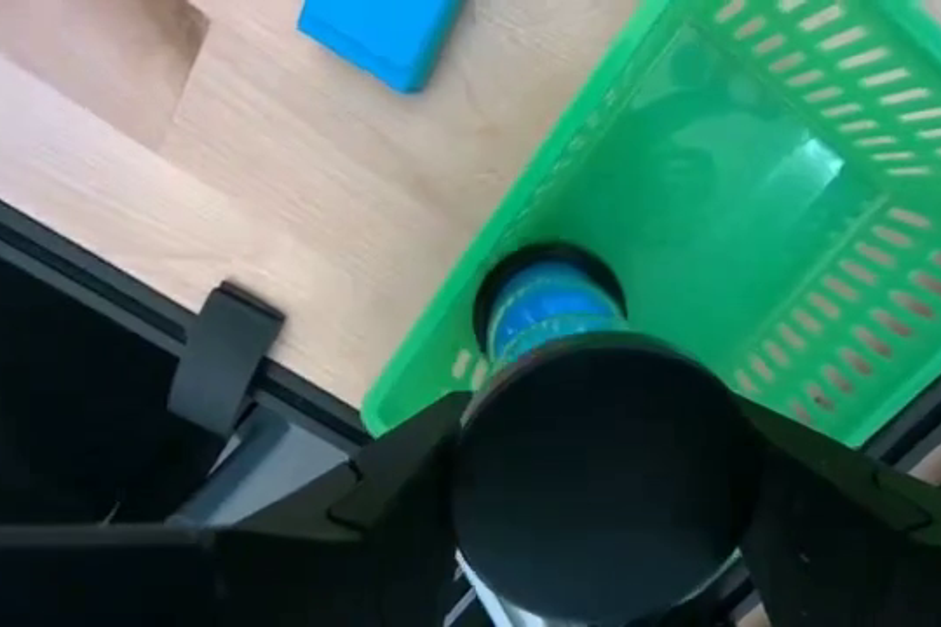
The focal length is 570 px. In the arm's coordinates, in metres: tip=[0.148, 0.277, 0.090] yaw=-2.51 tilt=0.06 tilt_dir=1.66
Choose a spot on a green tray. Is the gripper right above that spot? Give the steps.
Green tray: pixel (793, 209)
Spot straight below the gripper: (587, 411)
Error right in the image ≈ 0.073 m
Error up in the image ≈ 0.018 m
Image right, in the arm's axes = (cos(yaw), sin(yaw)) = (cos(-2.51), sin(-2.51)) = (-0.807, -0.590)
Image up, in the arm's axes = (-sin(yaw), cos(yaw)) = (0.590, -0.807)
Move = error right · image right + error up · image up = 0.073 · (-0.807, -0.590) + 0.018 · (0.590, -0.807) = (-0.048, -0.058) m
New position = tip + move = (0.148, 0.277) + (-0.048, -0.058) = (0.100, 0.219) m
Distance to move = √((-0.048)² + (-0.058)²) = 0.075 m
Lined up (within 0.02 m)? 0.075 ≥ 0.02, so no
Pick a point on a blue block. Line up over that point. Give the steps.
Blue block: pixel (379, 33)
Spot straight below the gripper: (587, 411)
Error right in the image ≈ -0.057 m
Error up in the image ≈ 0.070 m
Image right, in the arm's axes = (cos(yaw), sin(yaw)) = (cos(-2.51), sin(-2.51)) = (-0.807, -0.590)
Image up, in the arm's axes = (-sin(yaw), cos(yaw)) = (0.590, -0.807)
Move = error right · image right + error up · image up = -0.057 · (-0.807, -0.590) + 0.070 · (0.590, -0.807) = (0.087, -0.023) m
New position = tip + move = (0.148, 0.277) + (0.087, -0.023) = (0.235, 0.254) m
Distance to move = √(0.087² + (-0.023)²) = 0.090 m
Lined up before the move (within 0.02 m)? 0.090 ≥ 0.02, so no
